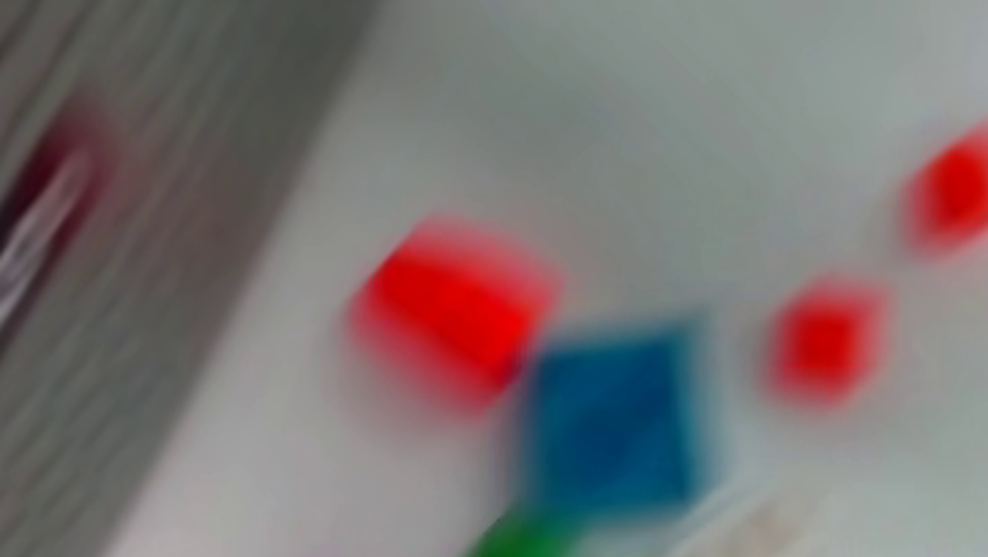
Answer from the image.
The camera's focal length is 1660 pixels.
Prompt: To bring the blue square brick at (612, 454) into the middle of the view after focusing on the red block at (831, 326), should I tell the operator to pan right or left?
Response: left

Prompt: To push the red block at (831, 326) toward the blue square brick at (612, 454), should I put my hand on the right or left side of the red block at (831, 326), as seen from the camera?
Response: right

Prompt: If the items were numbered upward starting from the bottom of the picture, which of the blue square brick at (612, 454) or the red block at (831, 326) gets the smaller number?
Response: the blue square brick

